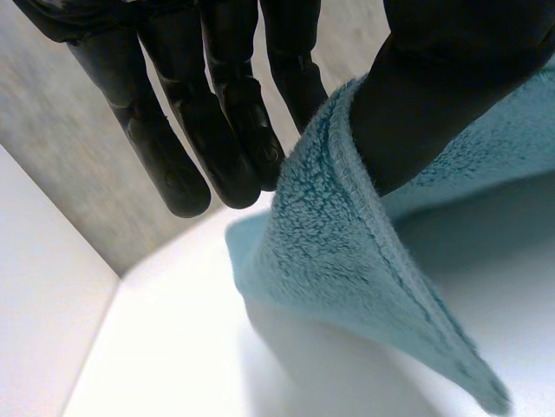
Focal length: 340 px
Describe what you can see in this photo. A black robotic hand with several fingers reaches in from the top of the view, with a blue-green fuzzy cloth by its thumb. Below is a smooth white surface, and a mottled grey-beige surface is visible beyond it.
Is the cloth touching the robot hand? Yes, it's against the thumb.
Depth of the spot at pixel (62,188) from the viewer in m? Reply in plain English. That's 0.620 meters.
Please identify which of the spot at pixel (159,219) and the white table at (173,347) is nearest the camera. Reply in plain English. Should be the white table at (173,347).
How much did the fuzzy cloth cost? The photo doesn't show what the cloth cost, so I can't tell.
